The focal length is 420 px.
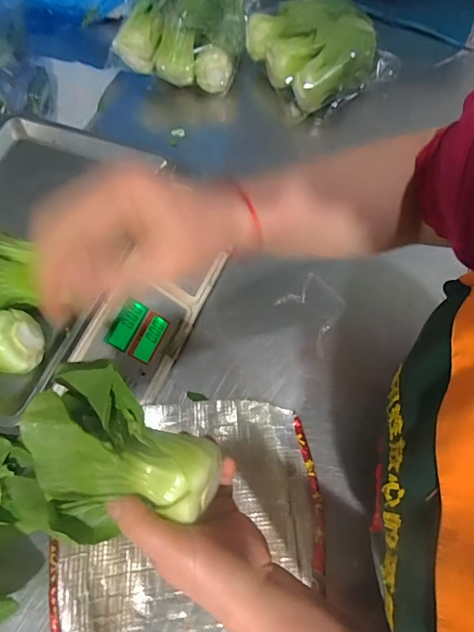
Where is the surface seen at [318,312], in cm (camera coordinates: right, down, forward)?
(10.4, -0.3, 52.4)

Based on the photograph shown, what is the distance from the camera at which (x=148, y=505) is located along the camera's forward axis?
0.27 metres

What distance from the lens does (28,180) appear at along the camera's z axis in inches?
21.13

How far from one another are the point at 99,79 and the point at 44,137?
0.25 m

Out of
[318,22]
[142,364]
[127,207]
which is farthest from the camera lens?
[318,22]

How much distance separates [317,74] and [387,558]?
638 millimetres

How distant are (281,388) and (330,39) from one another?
52.3cm

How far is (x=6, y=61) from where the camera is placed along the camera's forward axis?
0.68 meters

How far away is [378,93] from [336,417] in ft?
1.78

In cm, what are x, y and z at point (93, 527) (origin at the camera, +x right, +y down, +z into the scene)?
(-9.3, 13.9, 27.6)

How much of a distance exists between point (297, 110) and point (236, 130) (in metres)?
0.10

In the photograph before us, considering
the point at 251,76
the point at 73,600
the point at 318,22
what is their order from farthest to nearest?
1. the point at 251,76
2. the point at 318,22
3. the point at 73,600

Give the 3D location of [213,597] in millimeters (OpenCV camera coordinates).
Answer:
(-14, 175, 255)

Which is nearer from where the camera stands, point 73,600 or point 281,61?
point 73,600

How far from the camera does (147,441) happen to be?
11.37 inches

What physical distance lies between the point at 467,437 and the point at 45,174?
0.53 m

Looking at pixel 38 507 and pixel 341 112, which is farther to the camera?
pixel 341 112

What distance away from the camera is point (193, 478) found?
27.6cm

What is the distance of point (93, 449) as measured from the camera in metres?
0.27

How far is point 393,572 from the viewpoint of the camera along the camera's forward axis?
23.8cm

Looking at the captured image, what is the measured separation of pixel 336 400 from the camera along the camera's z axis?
475 mm

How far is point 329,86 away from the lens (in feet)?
2.12

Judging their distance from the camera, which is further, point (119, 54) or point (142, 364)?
point (119, 54)
